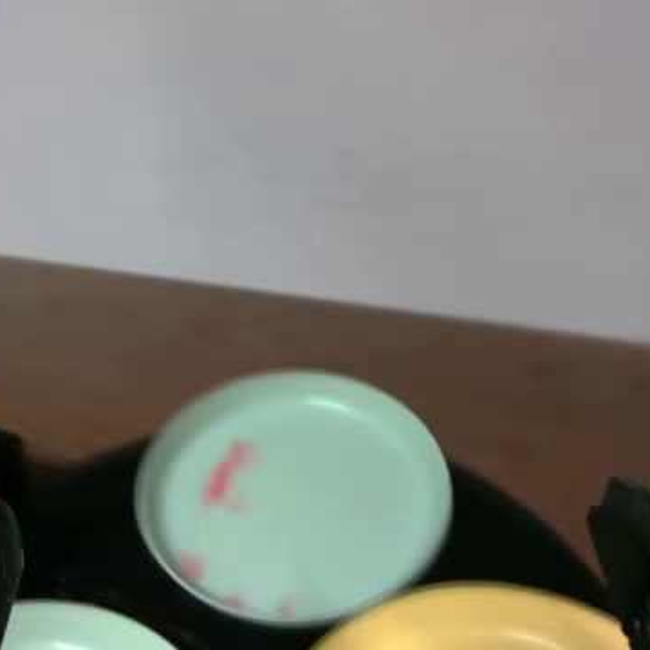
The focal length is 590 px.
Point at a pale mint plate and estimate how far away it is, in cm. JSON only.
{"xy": [293, 488], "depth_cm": 37.5}
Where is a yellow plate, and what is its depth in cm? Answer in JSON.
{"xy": [459, 614], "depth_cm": 28.6}
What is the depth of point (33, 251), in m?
0.79
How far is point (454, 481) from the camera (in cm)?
37.7
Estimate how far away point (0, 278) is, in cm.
73.7
